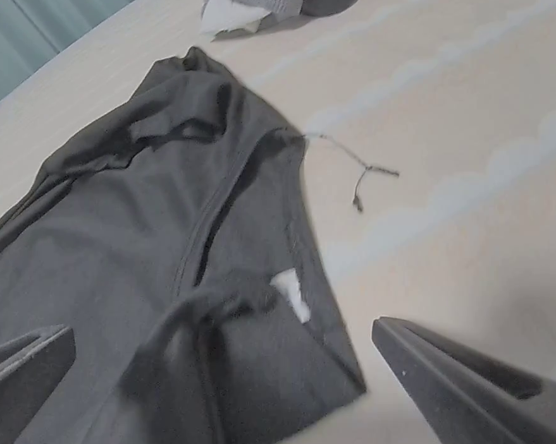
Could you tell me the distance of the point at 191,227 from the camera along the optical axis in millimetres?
154

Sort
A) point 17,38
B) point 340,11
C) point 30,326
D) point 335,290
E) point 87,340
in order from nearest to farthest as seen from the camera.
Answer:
point 335,290 < point 87,340 < point 30,326 < point 340,11 < point 17,38

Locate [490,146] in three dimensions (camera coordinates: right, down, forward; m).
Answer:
(0.088, -0.027, 0.123)

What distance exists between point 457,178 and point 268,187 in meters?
0.080

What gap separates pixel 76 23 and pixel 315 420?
1611 millimetres

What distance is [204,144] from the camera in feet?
0.612

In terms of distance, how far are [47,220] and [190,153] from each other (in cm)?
13.6

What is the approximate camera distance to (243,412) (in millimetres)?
103

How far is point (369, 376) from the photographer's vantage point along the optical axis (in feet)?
0.319

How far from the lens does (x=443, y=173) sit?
12.6cm

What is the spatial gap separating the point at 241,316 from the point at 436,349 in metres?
0.068

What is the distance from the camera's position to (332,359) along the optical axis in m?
0.103

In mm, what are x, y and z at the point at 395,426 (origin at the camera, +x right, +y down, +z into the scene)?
(34, 58, 86)

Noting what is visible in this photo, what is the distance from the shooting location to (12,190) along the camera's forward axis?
28.7 cm

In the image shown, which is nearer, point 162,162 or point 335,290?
point 335,290

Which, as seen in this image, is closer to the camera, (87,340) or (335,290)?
(335,290)

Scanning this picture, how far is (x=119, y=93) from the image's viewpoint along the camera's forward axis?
30.9 centimetres

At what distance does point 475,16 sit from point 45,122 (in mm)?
523

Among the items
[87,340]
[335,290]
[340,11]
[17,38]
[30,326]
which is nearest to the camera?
[335,290]

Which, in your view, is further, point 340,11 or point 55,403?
point 340,11

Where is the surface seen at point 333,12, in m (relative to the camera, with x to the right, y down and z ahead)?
(0.051, -0.166, 0.233)

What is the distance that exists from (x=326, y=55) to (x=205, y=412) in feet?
0.684

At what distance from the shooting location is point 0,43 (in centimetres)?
102.1
